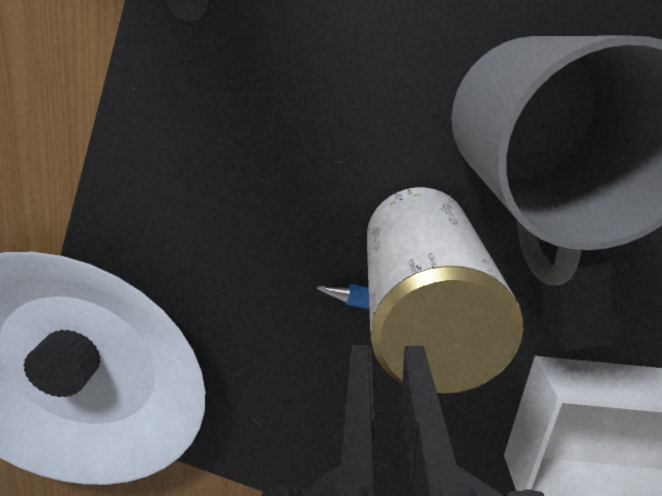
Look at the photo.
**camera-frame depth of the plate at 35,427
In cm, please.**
approximately 39cm

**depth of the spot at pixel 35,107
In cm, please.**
approximately 30cm

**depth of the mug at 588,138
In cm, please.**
approximately 28cm

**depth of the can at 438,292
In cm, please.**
approximately 20cm

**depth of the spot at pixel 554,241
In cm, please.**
approximately 20cm

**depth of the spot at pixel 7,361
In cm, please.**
approximately 37cm

